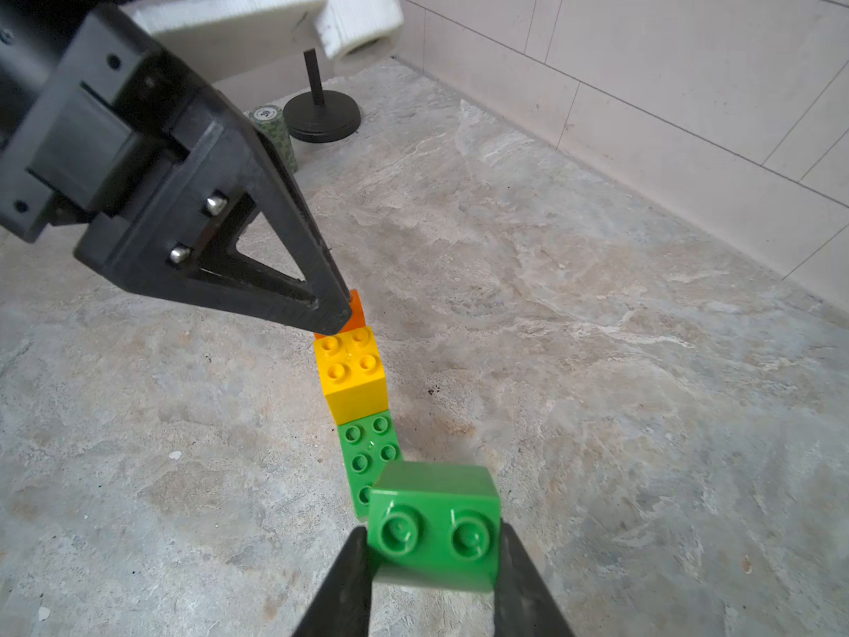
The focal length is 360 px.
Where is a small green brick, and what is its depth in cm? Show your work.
Location: (435, 502)
Endpoints: (368, 520), (499, 530)
Span in the image = √((499 − 368)² + (530 − 520)²) = 131 px
Physical span ≈ 3.3 cm
Depth = focal length × physical span / span in the image = 360 × 3.3 / 131 = 9.1 cm
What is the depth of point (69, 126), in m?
0.101
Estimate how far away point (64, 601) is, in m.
0.244
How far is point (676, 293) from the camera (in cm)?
40.7
